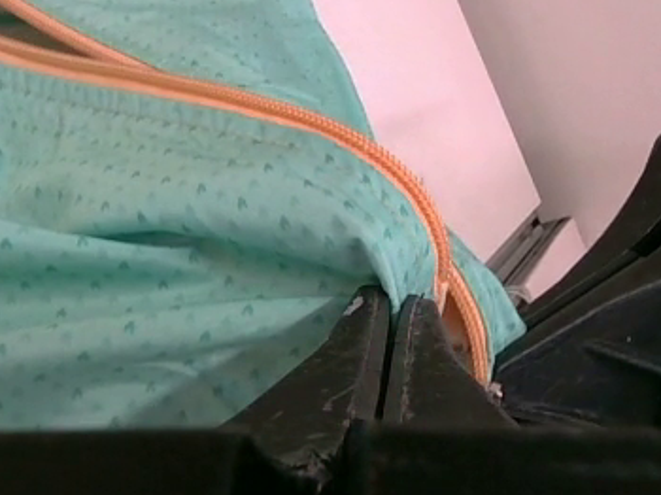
Operator: Check: pixel x=67, y=153 nearer than 0.4 metres to camera? Return JSON.
Robot: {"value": true}
Operator: Check: pixel x=639, y=320 nearer than 0.4 metres to camera? Return JSON.
Robot: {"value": true}
Operator: Check: pixel x=450, y=65 nearer than 0.3 metres to camera? Return JSON.
Robot: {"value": false}
